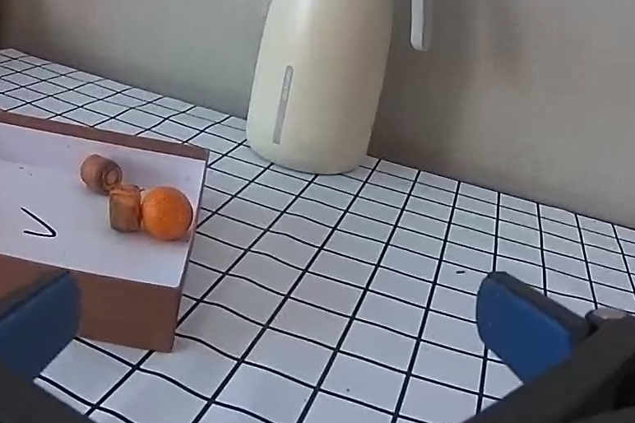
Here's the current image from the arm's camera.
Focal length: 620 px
Q1. Is it the orange @ [164, 209] or the cream thermos jug @ [320, 72] that's closer to the camera? Reply in plain English.
A1. Comparing the orange @ [164, 209] with the cream thermos jug @ [320, 72], the nearer to the camera is the orange.

Q2. width of the orange @ [164, 209]? Reply in plain English.
A2. The orange @ [164, 209] has a width of 3.7 cm.

